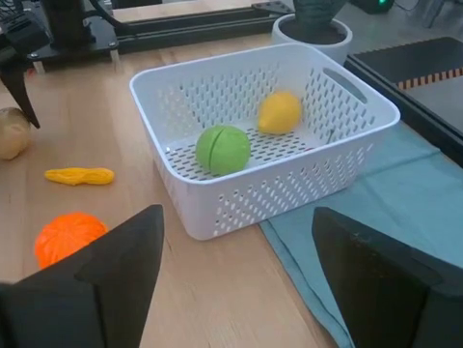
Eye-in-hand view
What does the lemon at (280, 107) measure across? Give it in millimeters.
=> approximately 45 millimeters
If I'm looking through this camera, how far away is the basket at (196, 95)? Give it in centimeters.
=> approximately 32.3 centimeters
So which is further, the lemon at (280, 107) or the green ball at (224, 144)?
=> the lemon
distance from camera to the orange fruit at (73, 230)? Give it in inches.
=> approximately 9.0 inches
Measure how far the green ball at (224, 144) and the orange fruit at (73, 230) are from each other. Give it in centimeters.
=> approximately 14.4 centimeters
